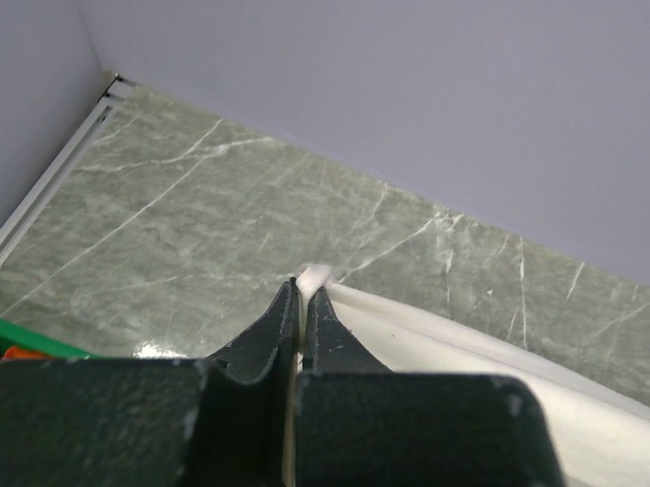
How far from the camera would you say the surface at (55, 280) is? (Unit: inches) about 15.3 inches
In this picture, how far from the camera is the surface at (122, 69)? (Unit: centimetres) about 49.9 centimetres
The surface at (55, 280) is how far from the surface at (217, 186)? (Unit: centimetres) about 19.1 centimetres
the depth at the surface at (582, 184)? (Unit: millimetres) about 421 millimetres
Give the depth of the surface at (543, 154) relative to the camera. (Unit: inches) about 15.9 inches
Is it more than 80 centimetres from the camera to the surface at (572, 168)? no
